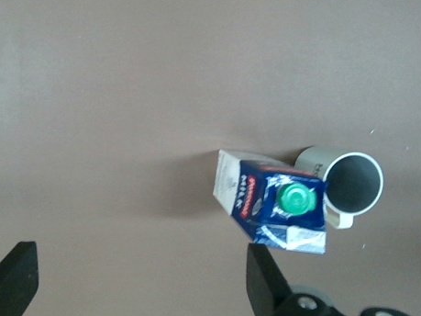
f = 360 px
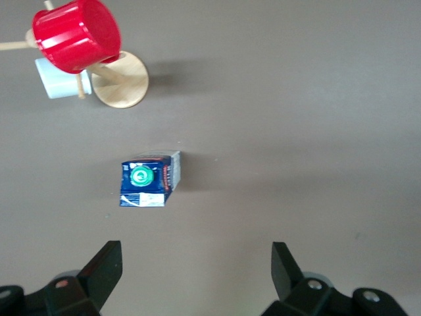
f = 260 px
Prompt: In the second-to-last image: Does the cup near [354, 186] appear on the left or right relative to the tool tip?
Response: right

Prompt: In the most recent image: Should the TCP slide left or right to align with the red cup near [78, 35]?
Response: left

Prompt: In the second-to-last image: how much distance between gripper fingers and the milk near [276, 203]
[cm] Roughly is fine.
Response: around 22 centimetres

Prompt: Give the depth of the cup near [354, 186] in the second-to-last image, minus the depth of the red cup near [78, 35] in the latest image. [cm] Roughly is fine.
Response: 23 centimetres

